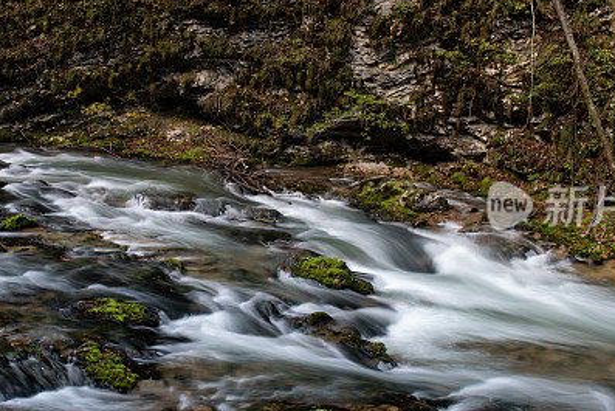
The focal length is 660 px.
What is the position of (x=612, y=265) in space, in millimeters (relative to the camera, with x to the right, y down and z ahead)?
(3171, 639, 7583)

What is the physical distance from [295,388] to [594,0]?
728cm

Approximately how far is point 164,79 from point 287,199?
319 cm

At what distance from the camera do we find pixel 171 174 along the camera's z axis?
30.0 ft

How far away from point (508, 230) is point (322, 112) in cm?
313

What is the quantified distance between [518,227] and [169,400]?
18.1ft

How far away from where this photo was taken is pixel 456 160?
9.27 m

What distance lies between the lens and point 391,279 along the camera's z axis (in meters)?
6.91

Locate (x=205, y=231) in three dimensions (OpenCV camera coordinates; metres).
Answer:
(-1.14, 0.29, 7.24)

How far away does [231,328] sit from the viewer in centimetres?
511

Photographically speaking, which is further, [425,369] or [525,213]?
[525,213]

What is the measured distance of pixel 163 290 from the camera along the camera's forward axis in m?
5.45

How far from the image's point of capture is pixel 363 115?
378 inches

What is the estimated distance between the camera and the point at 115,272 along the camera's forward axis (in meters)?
5.62

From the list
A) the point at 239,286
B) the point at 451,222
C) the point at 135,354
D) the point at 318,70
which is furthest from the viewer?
the point at 318,70

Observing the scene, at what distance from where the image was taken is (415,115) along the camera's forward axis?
9.37m

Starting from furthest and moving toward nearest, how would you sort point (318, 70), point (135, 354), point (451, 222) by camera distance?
point (318, 70) > point (451, 222) > point (135, 354)

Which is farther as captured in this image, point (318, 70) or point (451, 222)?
point (318, 70)

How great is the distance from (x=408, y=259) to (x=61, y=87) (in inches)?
255

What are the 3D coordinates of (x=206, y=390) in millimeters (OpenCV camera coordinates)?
(-638, 1153, 4109)

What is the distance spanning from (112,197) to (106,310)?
3.36 metres

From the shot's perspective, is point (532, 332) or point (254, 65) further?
point (254, 65)

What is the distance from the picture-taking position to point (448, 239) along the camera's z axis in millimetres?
7937
